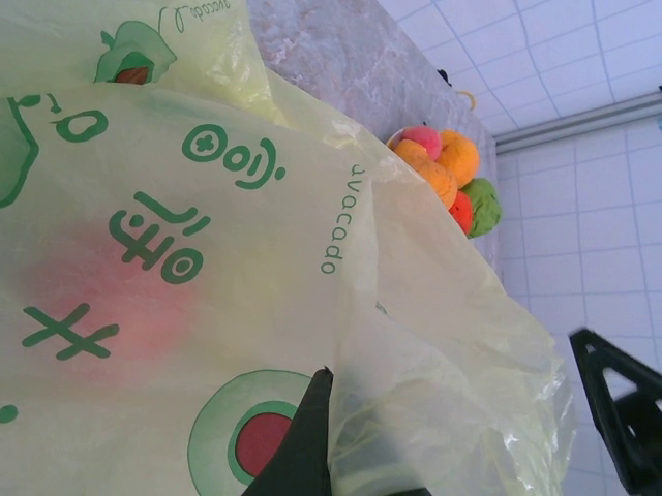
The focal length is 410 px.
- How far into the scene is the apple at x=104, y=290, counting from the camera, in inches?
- ~6.3 inches
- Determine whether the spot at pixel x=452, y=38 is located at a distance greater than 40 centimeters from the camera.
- yes
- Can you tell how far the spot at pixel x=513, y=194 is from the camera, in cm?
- ~77.3 centimeters
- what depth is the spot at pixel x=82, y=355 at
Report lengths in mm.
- ~152 millimeters
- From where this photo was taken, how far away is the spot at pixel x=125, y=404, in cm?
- ~15.3 centimeters
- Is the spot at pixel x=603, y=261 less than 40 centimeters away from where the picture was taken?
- no
